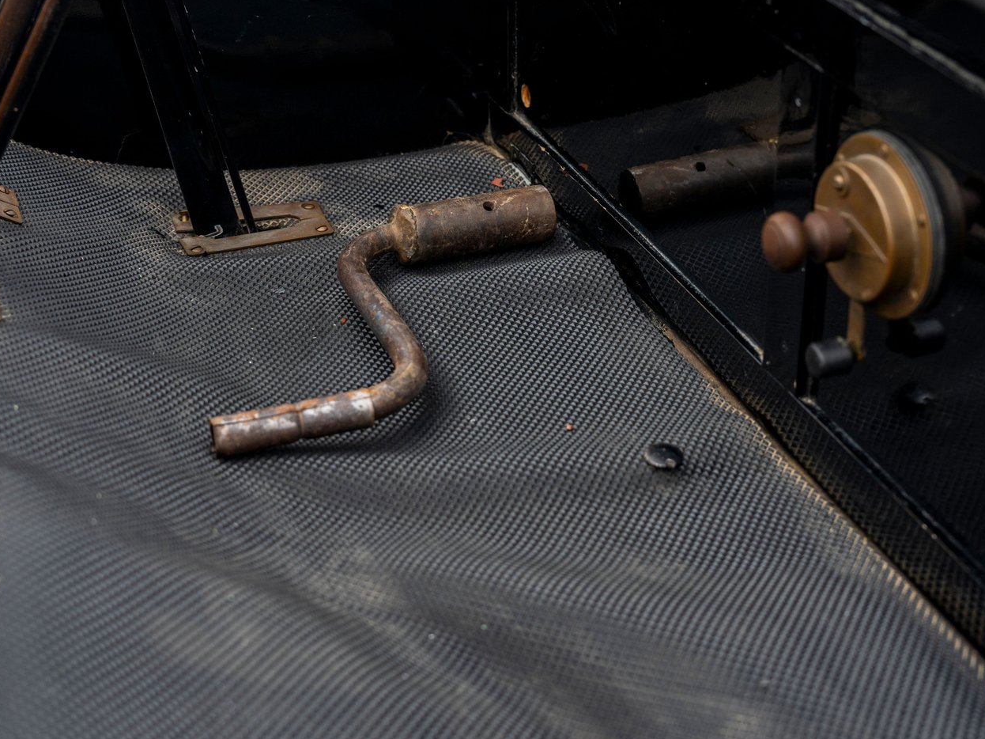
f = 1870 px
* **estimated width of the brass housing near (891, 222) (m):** 0.11
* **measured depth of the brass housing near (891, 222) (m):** 1.05
